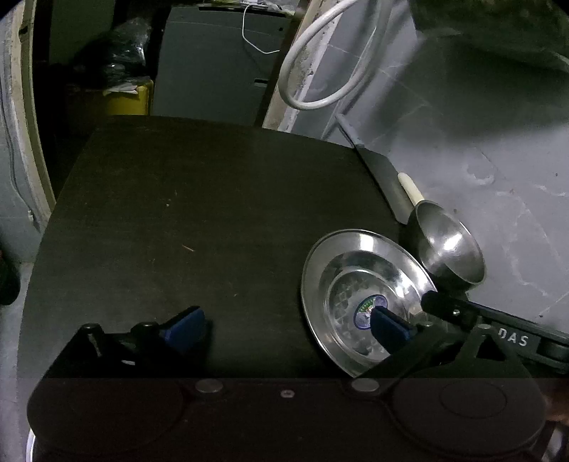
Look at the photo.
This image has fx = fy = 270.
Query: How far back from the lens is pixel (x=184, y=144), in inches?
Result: 11.8 in
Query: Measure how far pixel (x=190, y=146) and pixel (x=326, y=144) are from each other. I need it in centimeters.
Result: 22.7 cm
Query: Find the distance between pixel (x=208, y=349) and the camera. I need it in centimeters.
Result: 16.9 cm
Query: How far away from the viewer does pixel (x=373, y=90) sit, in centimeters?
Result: 48.5 cm
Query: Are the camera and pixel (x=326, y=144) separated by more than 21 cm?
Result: yes
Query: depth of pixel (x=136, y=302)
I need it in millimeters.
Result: 169 mm
